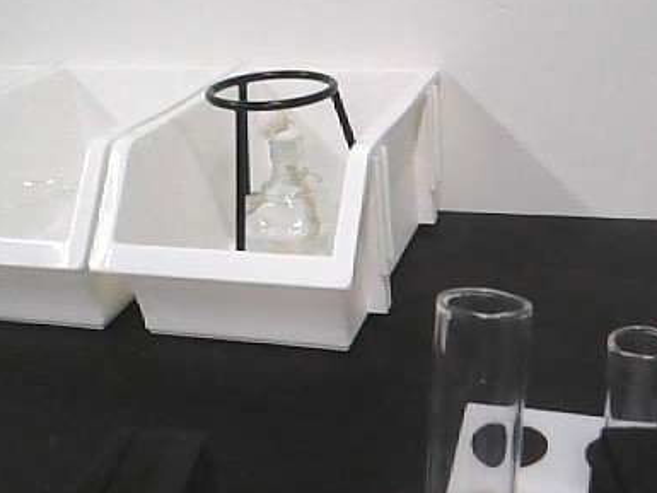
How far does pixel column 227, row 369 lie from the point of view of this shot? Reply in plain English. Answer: The camera is 47.8 centimeters from pixel column 227, row 369.
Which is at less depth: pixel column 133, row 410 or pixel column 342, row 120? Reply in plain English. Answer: Pixel column 133, row 410, by the look of it.
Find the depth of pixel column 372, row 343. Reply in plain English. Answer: Approximately 48.7 centimeters.
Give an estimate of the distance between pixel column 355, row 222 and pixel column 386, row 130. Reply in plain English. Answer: I'd say 6.9 centimeters.
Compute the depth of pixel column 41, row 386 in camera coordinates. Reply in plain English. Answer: 48.1 centimeters.
